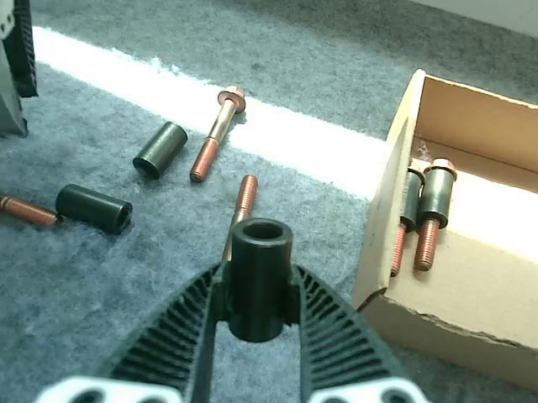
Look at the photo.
Length of the held sleeve (longest side) (centimeters)?
About 3.9 cm.

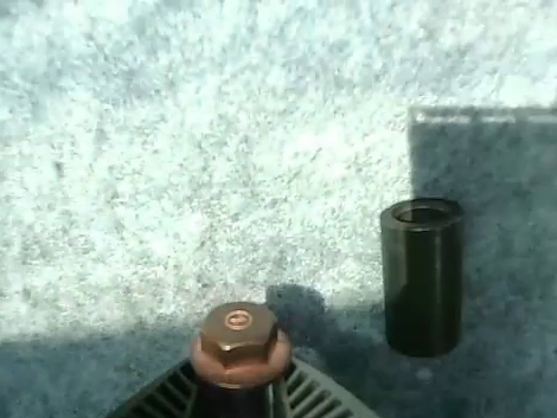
Length of the black cylindrical sleeve (longest side) (centimeters)?
About 3.6 cm.

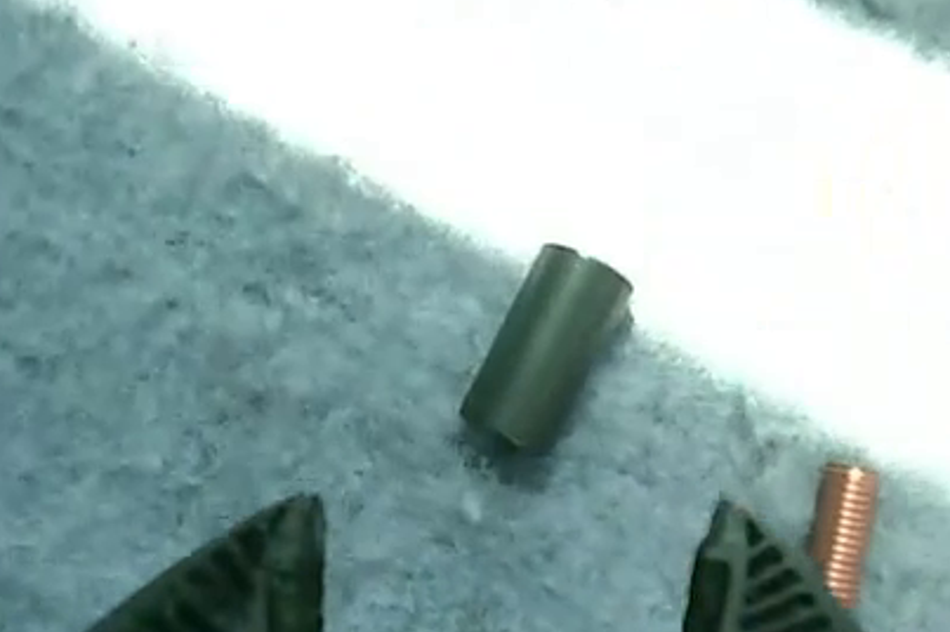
Length of the sleeve (longest side) (centimeters)?
About 3.4 cm.

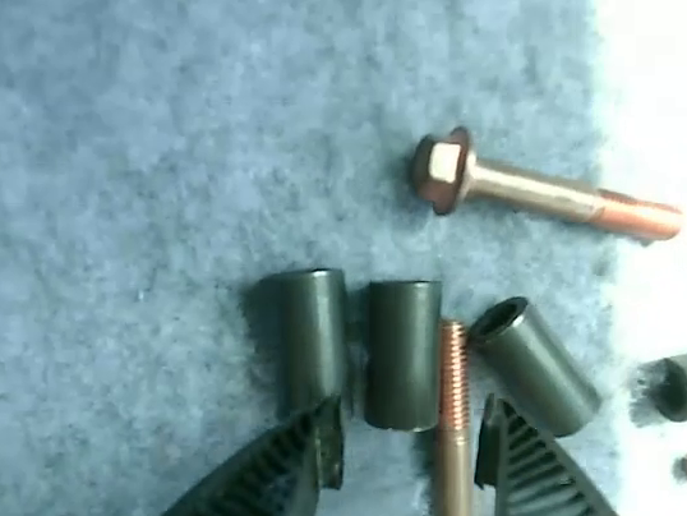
Length of the dark sleeve at [400, 354] (longest side) (centimeters)?
About 3.4 cm.

